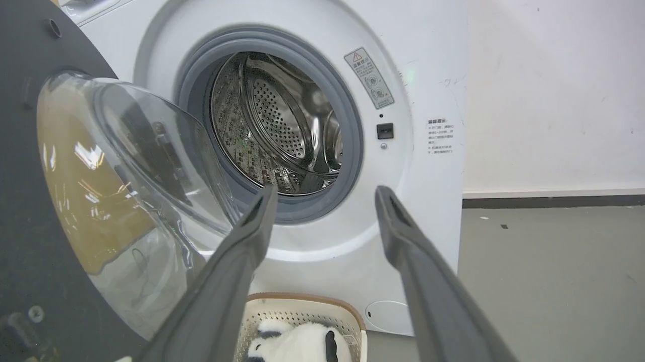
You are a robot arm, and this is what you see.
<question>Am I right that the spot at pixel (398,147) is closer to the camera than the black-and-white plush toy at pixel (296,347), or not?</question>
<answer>yes</answer>
